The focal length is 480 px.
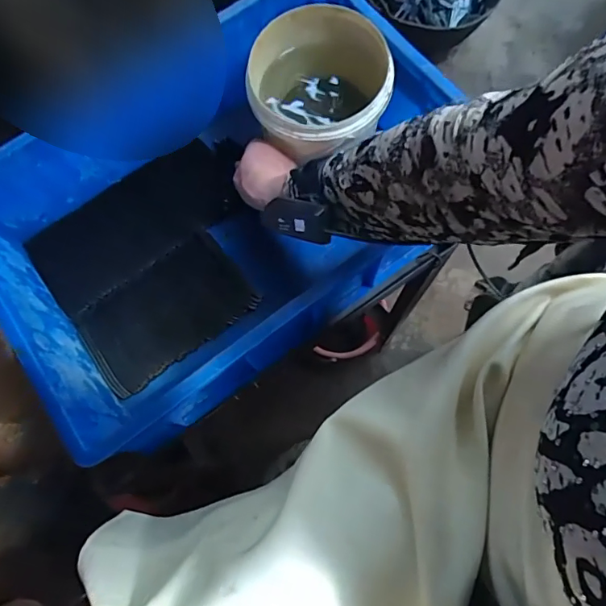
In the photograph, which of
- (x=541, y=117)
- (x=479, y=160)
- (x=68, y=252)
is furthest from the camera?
(x=68, y=252)

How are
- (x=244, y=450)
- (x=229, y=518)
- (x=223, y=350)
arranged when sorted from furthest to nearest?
(x=244, y=450)
(x=223, y=350)
(x=229, y=518)

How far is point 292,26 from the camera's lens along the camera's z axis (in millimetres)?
549

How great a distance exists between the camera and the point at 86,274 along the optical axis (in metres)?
0.636

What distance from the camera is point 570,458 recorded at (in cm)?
18.6

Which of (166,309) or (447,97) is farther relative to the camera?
(166,309)

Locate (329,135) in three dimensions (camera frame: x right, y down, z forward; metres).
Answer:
(0.028, -0.178, 0.506)

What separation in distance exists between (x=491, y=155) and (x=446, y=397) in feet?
0.595

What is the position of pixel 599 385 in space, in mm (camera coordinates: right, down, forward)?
(116, 32, 190)

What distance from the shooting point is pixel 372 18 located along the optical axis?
0.533m

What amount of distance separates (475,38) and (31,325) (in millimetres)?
1551

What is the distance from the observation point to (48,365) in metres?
0.459

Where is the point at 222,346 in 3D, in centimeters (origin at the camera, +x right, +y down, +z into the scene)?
(-9.9, 5.3, 58.6)

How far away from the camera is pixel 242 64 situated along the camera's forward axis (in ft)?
1.985

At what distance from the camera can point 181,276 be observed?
0.603 metres

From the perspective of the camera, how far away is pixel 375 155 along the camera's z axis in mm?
346

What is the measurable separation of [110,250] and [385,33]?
0.438 m

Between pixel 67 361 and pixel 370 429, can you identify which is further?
pixel 67 361

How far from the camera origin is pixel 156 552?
42.4 cm

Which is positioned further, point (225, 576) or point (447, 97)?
point (447, 97)

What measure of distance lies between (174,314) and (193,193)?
17.2cm

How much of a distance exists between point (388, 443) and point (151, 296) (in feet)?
1.208

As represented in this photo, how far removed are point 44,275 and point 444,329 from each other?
96.5 centimetres
